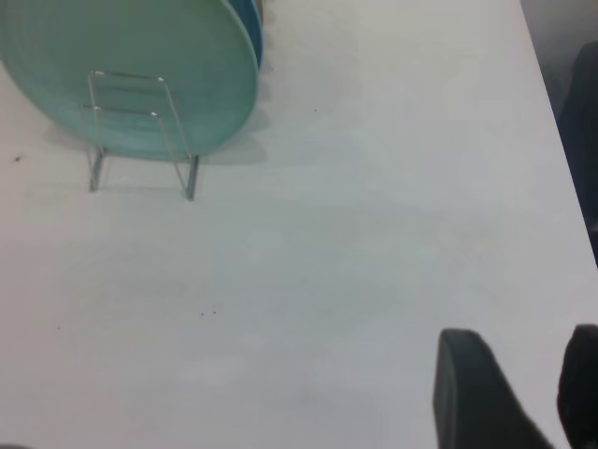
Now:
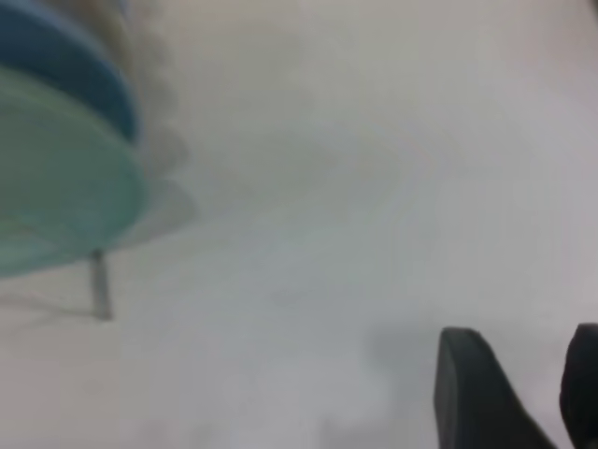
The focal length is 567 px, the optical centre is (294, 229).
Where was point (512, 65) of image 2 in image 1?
[498, 135]
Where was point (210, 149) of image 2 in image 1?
[286, 126]
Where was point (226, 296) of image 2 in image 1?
[271, 208]
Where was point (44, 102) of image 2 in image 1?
[235, 15]
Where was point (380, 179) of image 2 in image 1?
[393, 172]
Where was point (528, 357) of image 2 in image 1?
[464, 298]
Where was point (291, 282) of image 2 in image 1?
[317, 213]
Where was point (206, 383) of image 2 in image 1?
[243, 253]
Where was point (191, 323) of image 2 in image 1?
[243, 217]
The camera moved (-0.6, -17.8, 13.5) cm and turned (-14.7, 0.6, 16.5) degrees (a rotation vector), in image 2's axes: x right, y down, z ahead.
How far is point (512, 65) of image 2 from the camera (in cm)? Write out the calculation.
Same point in image 1: (498, 135)
Lens distortion: small
Without the rotation = (498, 135) rotated by (14.7, -0.6, -16.5) degrees = (450, -83)
Disparity in y = -83 - 65 = -148 px
Pixels from centre = -83 - 229 = -312 px
Depth = (focal length · move down - pixels from centre · move ahead) / disparity = (567 · (-17.8) - (-312) · 13.5) / (-148) = (-10092.6 - (-4212)) / (-148) = -5880.6 / (-148) = 39.7 cm
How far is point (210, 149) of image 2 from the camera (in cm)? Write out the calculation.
Same point in image 1: (286, 126)
Lens distortion: small
Without the rotation = (286, 126) rotated by (14.7, -0.6, -16.5) degrees = (226, -25)
Disparity in y = -25 - 149 = -174 px
Pixels from centre = -25 - 229 = -254 px
Depth = (focal length · move down - pixels from centre · move ahead) / disparity = (567 · (-17.8) - (-254) · 13.5) / (-174) = (-10092.6 - (-3429)) / (-174) = -6663.6 / (-174) = 38.3 cm
